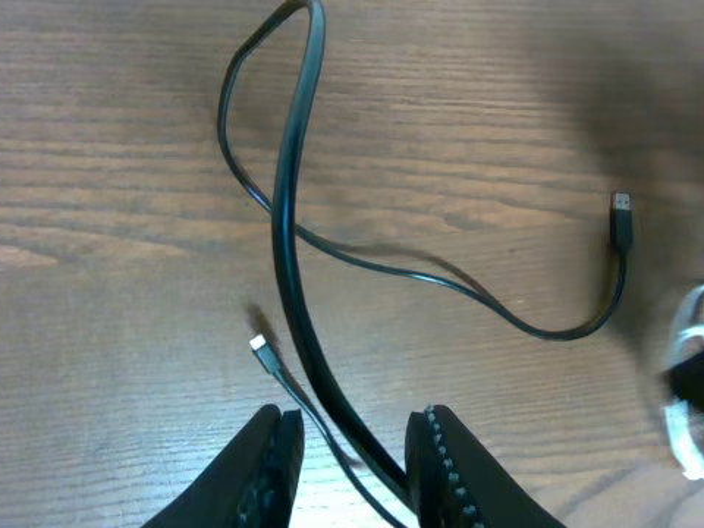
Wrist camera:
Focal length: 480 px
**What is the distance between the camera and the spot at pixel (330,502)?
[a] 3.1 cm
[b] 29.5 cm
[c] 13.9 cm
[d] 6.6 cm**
b

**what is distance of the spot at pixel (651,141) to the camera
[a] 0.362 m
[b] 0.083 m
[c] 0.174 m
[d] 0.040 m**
a

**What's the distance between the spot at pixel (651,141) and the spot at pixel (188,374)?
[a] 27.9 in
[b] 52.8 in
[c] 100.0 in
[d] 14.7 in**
d

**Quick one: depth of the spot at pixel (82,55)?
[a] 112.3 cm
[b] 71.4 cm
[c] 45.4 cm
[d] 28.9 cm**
d

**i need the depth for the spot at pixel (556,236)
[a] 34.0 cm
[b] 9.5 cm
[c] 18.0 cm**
a

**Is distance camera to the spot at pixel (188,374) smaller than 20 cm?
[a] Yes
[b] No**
b

